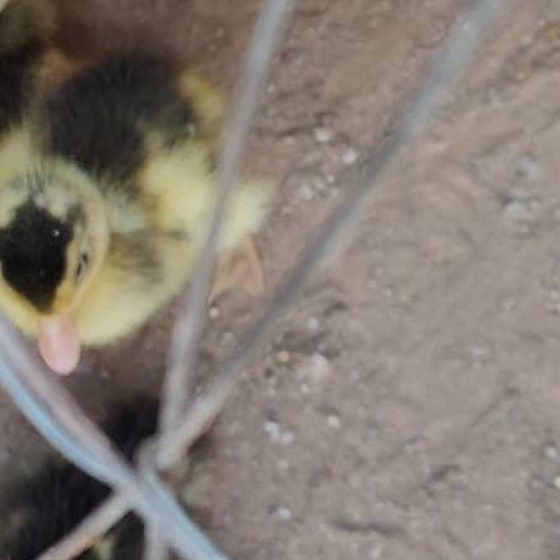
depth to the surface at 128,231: 43.7 cm
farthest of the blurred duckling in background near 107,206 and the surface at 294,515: The surface at 294,515
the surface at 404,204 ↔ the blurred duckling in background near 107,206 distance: 8.9 cm
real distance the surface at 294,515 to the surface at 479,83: 13.1 cm
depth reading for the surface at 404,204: 47.5 cm
